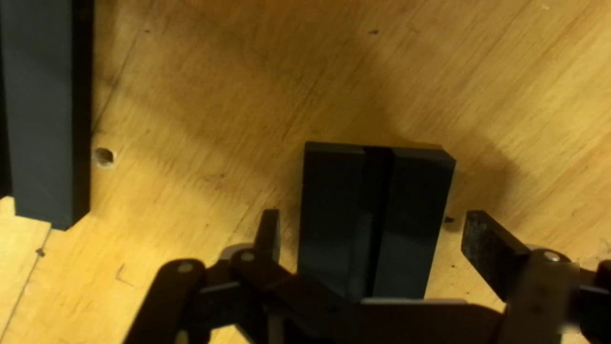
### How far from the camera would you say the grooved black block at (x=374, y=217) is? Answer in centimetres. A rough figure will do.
17

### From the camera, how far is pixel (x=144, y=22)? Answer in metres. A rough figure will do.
0.14

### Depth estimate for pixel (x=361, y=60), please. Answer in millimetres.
145

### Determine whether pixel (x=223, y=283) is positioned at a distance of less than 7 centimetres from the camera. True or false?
false

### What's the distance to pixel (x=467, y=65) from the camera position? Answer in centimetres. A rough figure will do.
14

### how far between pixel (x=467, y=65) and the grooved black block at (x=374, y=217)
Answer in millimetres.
77

